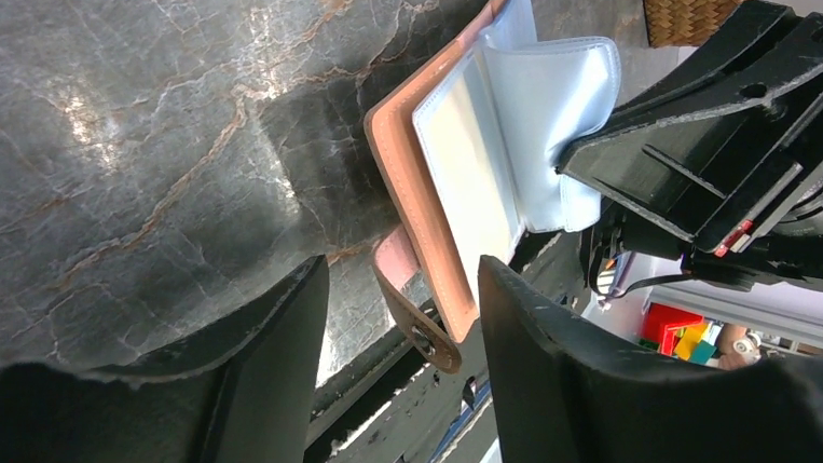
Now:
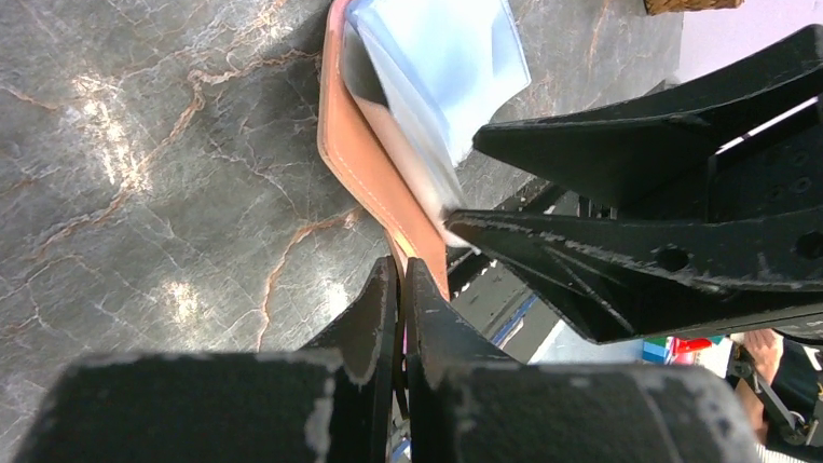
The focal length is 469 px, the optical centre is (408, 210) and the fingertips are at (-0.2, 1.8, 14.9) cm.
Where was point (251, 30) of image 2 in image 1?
[297, 45]
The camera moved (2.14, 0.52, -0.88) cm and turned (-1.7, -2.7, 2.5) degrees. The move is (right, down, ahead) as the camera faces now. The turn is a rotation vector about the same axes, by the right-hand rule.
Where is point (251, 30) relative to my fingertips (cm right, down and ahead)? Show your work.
Same point in image 1: (297, 45)
Lens distortion: small
Without the rotation = (297, 45) rotated by (1.7, 2.7, -2.5) degrees = (312, 36)
Parallax in x = 312 - 251 = 61 px
Pixels from centre = 312 - 408 = -96 px
Depth = (focal length * move right - pixels from centre * move ahead) / parallax = (469 * 2.14 - (-96) * (-0.88)) / 61 = (1003.66 - 84.48) / 61 = 919.18 / 61 = 15.1 cm
Right of the camera = (x - centre x) * depth / focal length = (251 - 408) * 15.1 / 469 = -5.1 cm
Down from the camera = (y - centre y) * depth / focal length = (30 - 210) * 15.1 / 469 = -5.8 cm
From the fingertips = (right, down, depth) - fingertips = (-5.1, -5.8, 15.1) - (-0.2, 1.8, 14.9) = (-4.9, -7.6, 0.2) cm
Between the fingers? no
